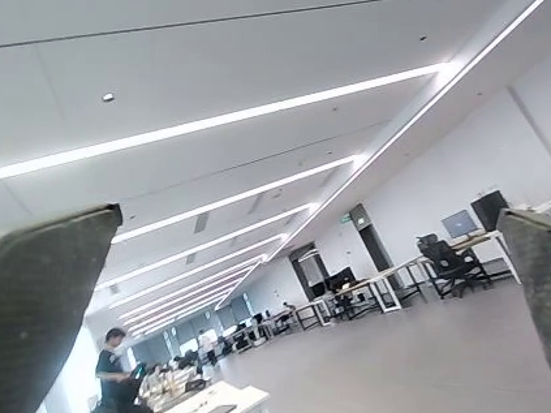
Q: From the camera, how far is the spot at (538, 323)? Give it in m.
A: About 0.07 m.
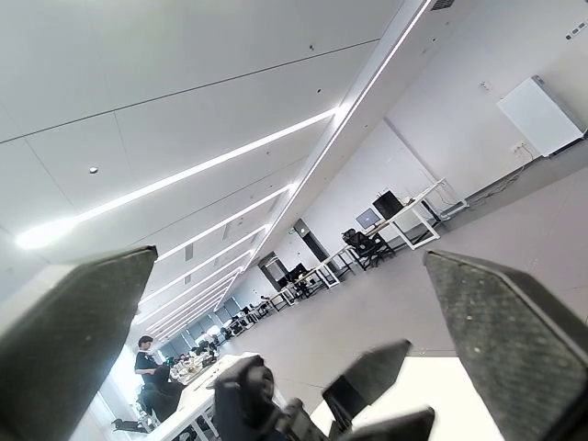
Q: From the camera, how far is the spot at (31, 98)? Give it in m.
A: About 1.46 m.
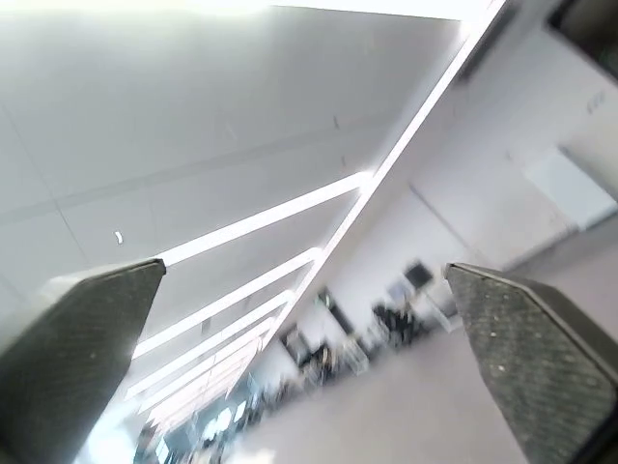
Q: From the camera, how far is the spot at (573, 362)? Give it in m.
A: About 0.05 m.
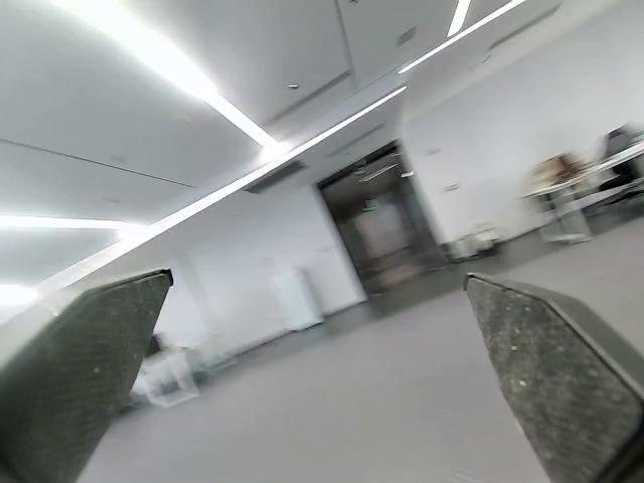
Q: From the camera, how far is the spot at (131, 286)? Give it in m.
A: About 0.07 m.
